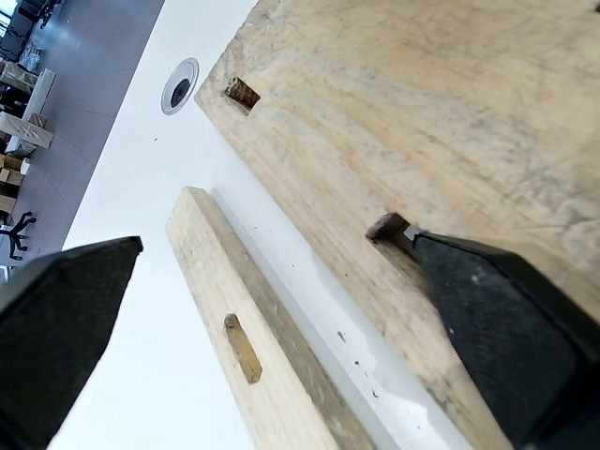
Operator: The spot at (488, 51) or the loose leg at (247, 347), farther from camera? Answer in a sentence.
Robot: Between the spot at (488, 51) and the loose leg at (247, 347), the more distant from the lens is the loose leg at (247, 347).
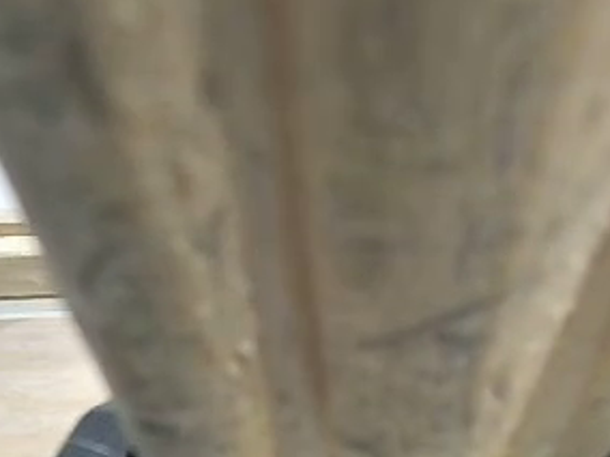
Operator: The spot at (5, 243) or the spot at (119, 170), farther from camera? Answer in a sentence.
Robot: Between the spot at (5, 243) and the spot at (119, 170), the more distant from the lens is the spot at (5, 243).
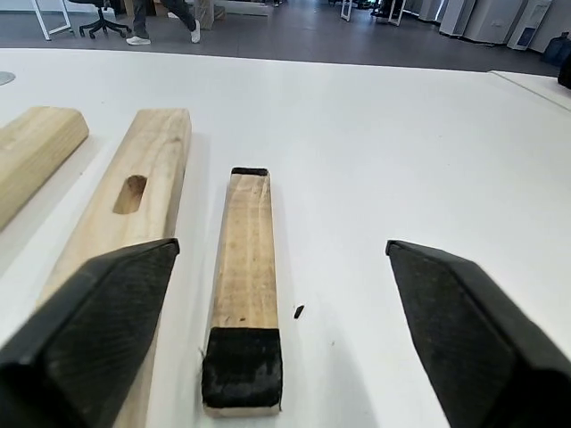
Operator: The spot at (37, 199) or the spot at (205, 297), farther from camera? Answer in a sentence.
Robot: Between the spot at (37, 199) and the spot at (205, 297), the more distant from the lens is the spot at (37, 199).
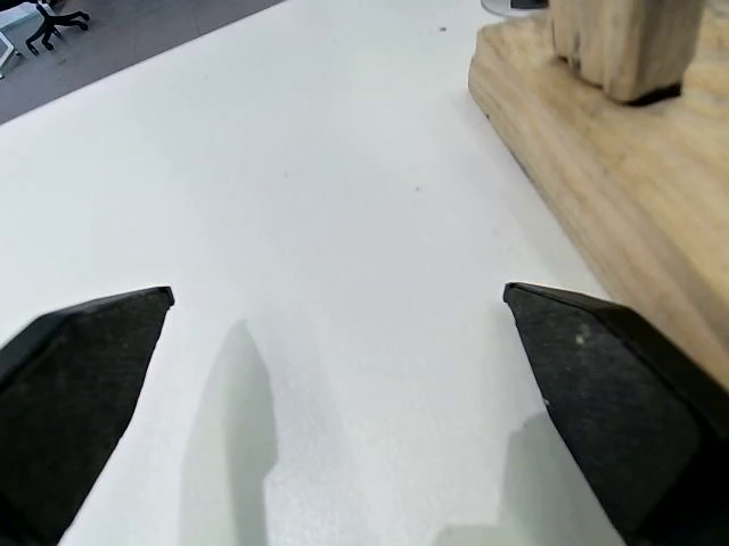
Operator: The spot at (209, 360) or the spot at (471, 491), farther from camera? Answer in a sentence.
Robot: Between the spot at (209, 360) and the spot at (471, 491), the more distant from the lens is the spot at (209, 360).
